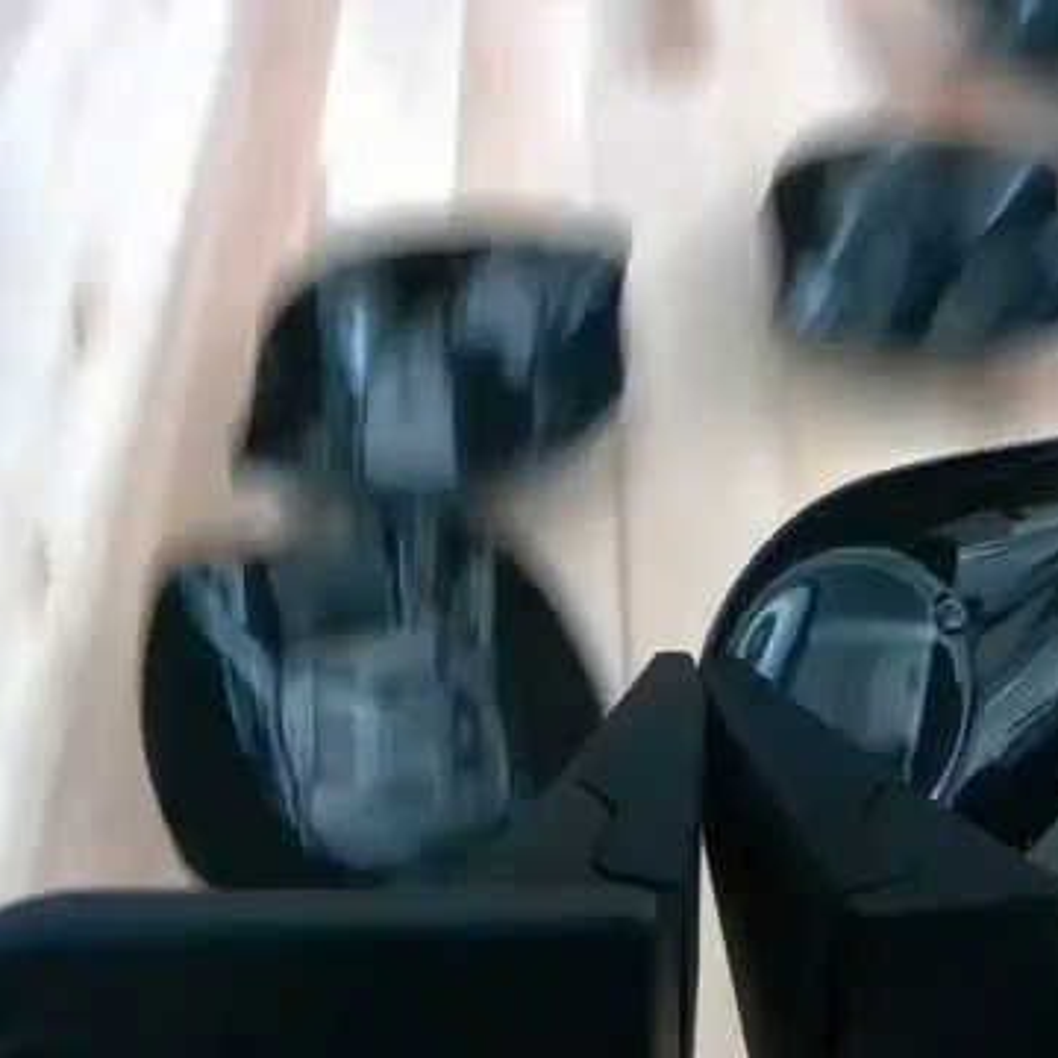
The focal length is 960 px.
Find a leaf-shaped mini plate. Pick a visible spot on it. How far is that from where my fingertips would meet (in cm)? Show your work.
Where the fingertips would meet: at (702, 705), depth ≈ 11.0 cm
Leaf-shaped mini plate: at (442, 368), depth ≈ 22.6 cm
Forward = object depth - fingertip depth = 22.6 - 11.0 = 11.6 cm
Right of the fingertips ≈ -5.1 cm
Down from the fingertips ≈ -5.9 cm
Total distance = √(forward² + right² + down²) = √(11.6² + (-5.1)² + (-5.9)²) = 14.0 cm
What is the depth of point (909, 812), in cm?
6.8
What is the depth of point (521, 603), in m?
0.199
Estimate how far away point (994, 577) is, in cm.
11.7
